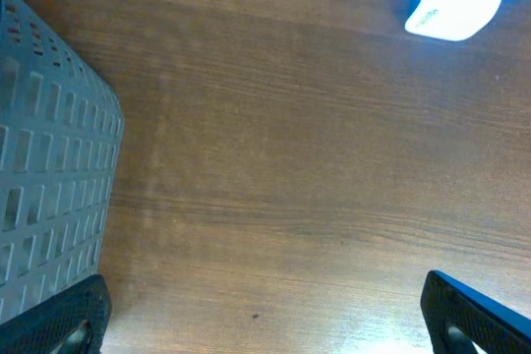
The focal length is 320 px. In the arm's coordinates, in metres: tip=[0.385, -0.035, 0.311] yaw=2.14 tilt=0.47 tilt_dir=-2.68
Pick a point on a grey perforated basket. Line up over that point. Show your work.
Grey perforated basket: at (38, 129)
Spot straight below the gripper: (255, 205)
Gap right in the image ≈ -0.147 m
Gap up in the image ≈ 0.067 m
Image right, in the arm's axes = (cos(yaw), sin(yaw)) = (cos(2.14), sin(2.14)) = (-0.539, 0.842)
Image up, in the arm's axes = (-sin(yaw), cos(yaw)) = (-0.842, -0.539)
Move = gap right × image right + gap up × image up = -0.147 × (-0.539, 0.842) + 0.067 × (-0.842, -0.539) = (0.023, -0.160) m
Target = tip + move = (0.385, -0.035) + (0.023, -0.160) = (0.408, -0.195) m
Distance to move = √(0.023² + (-0.160)²) = 0.162 m
Lined up already (within 0.02 m)? 0.162 ≥ 0.02, so no
